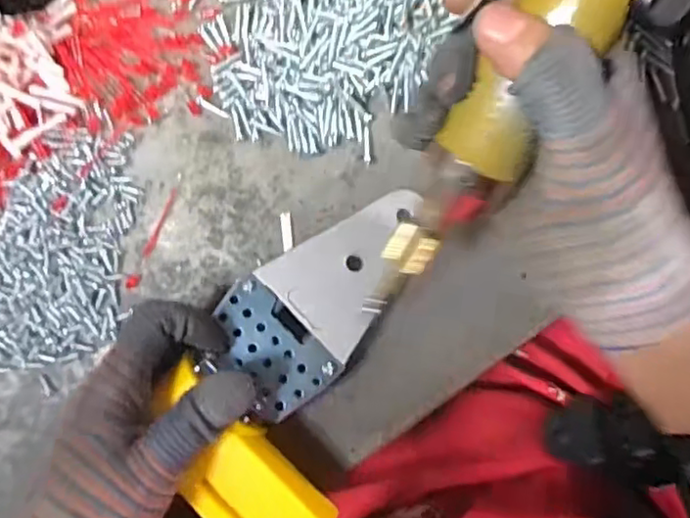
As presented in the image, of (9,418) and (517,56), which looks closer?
(517,56)

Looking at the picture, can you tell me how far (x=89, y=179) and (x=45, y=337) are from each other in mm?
92

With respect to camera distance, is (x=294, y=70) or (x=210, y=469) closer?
(x=210, y=469)

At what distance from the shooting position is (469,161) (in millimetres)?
253

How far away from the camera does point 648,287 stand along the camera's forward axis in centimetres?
23.7

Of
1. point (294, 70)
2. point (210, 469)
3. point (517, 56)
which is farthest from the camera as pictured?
point (294, 70)

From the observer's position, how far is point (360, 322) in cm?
34.0

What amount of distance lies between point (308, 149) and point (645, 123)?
18.6 centimetres

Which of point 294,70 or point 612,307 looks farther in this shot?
point 294,70

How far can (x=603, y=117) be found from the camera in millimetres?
213

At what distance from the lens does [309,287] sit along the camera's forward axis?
0.342 meters

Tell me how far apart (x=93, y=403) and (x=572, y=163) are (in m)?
0.224

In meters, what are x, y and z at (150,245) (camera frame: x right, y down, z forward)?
(-0.112, -0.008, 0.370)

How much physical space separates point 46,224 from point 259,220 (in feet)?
0.398

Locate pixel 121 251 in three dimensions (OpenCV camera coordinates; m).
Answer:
(-0.128, -0.005, 0.369)

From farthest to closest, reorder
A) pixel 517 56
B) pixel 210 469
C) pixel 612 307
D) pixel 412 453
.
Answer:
pixel 412 453 > pixel 210 469 > pixel 612 307 > pixel 517 56

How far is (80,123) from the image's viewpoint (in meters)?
0.367

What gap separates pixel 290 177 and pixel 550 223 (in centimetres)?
16.7

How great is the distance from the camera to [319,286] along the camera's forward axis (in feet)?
1.123

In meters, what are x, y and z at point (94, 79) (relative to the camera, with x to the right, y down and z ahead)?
(-0.145, -0.104, 0.368)

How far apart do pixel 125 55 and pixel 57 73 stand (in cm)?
4.0

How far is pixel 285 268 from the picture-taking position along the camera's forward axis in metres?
0.343

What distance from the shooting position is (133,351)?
0.977 ft
